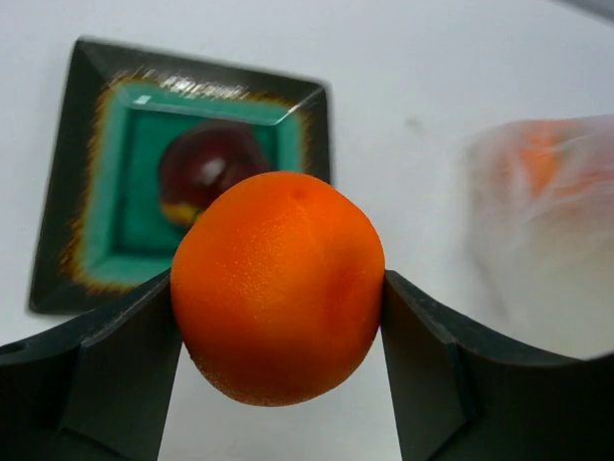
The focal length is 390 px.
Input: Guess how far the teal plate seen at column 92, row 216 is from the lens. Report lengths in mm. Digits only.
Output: 264
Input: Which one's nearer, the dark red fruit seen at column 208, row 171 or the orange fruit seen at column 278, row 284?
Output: orange fruit
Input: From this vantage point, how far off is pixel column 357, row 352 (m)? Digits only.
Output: 0.119
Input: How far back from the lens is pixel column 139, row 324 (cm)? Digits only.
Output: 10.0
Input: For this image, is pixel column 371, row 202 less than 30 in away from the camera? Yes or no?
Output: Yes.
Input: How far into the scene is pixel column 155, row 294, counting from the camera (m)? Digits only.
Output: 0.111
